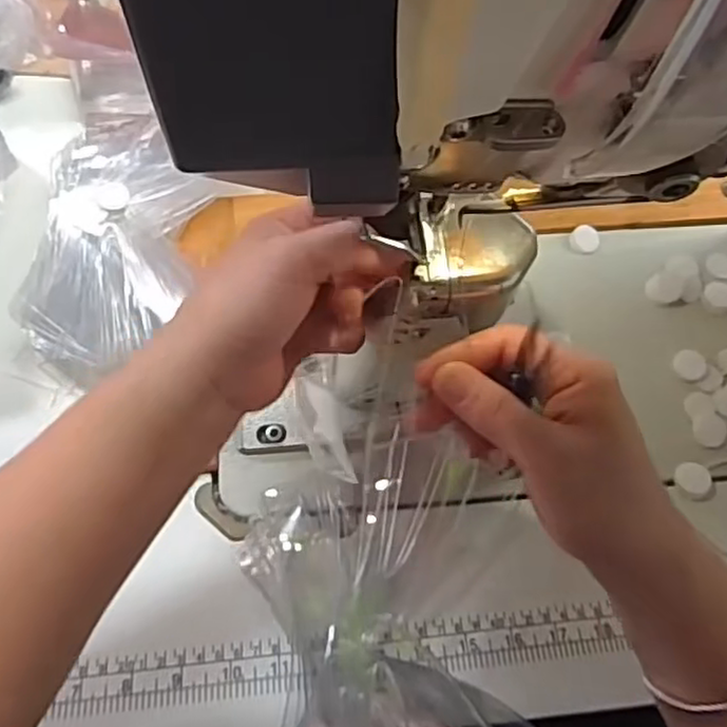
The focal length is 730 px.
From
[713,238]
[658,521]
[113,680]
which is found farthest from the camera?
[713,238]

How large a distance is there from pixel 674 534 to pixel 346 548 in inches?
7.57

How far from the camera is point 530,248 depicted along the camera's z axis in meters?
0.32

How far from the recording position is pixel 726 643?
1.027 feet

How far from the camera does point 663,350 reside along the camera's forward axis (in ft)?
1.60

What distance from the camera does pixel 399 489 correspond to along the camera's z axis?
1.409ft

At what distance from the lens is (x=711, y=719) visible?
1.090ft

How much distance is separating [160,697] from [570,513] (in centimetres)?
24.7

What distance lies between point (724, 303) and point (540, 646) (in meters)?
0.25

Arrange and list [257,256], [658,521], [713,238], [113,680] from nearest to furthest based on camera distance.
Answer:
[257,256] → [658,521] → [113,680] → [713,238]

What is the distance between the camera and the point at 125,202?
45.4cm

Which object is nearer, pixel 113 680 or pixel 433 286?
pixel 433 286

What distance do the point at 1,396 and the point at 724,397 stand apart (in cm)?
46.9

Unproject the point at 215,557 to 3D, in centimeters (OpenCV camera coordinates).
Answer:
(-8.4, 10.8, 43.8)

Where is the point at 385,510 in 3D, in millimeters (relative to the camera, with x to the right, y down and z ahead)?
(13, 80, 429)

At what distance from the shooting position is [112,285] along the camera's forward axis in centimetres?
45.0

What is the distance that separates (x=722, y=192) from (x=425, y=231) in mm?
342

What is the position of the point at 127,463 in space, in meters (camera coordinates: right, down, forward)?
(-0.089, 0.036, 0.284)

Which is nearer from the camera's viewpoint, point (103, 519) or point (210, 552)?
point (103, 519)

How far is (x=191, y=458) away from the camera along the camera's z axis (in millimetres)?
305

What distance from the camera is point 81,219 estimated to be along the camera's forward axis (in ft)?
1.48

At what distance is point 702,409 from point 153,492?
353 mm

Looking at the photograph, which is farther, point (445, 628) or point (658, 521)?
point (445, 628)
